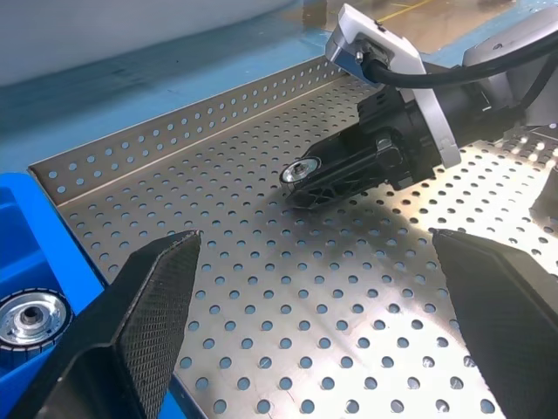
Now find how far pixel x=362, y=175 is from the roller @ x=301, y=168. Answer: 57 mm
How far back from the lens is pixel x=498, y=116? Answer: 193 mm
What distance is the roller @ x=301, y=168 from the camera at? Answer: 258 mm
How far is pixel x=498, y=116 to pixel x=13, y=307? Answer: 272 mm
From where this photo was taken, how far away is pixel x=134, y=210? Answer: 269 mm
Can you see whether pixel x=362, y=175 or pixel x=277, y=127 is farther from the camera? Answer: Pixel x=277, y=127
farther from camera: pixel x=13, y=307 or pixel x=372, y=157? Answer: Pixel x=372, y=157
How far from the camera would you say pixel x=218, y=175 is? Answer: 299 mm
